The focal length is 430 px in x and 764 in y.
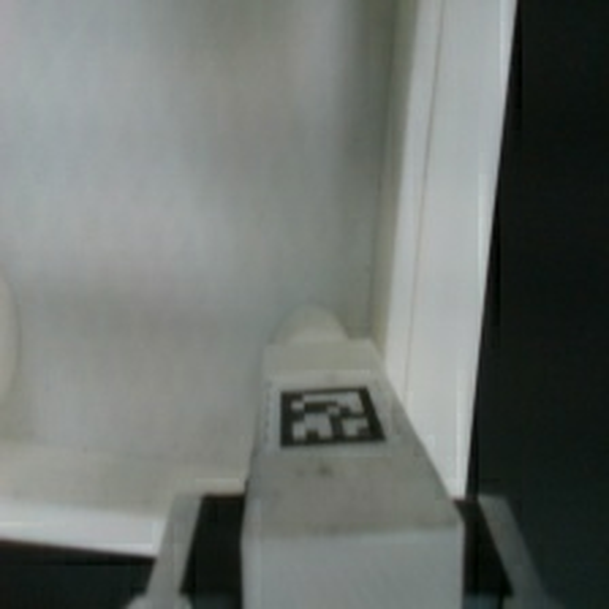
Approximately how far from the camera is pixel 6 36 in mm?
134

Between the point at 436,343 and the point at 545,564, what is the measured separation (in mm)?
85

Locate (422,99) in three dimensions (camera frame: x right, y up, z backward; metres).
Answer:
(0.032, 0.031, -0.120)

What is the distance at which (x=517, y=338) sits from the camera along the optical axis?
15.7 cm

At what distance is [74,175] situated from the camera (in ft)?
0.459

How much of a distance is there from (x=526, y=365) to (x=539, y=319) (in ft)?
0.035

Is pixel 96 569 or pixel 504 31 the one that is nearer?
pixel 504 31

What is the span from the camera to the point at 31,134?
13.8cm

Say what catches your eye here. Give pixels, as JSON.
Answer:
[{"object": "leg block", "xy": [333, 409]}]

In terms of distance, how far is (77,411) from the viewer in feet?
0.485

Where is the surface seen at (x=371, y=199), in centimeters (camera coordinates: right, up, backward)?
(2.1, 1.9, -14.8)

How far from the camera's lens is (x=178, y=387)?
15.0cm

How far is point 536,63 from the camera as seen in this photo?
5.83 inches

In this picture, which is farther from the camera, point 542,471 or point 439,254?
point 542,471

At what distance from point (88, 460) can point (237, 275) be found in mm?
61

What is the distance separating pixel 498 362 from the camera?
0.158 metres

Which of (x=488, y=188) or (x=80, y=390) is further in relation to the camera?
(x=80, y=390)

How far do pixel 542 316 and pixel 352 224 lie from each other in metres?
0.073
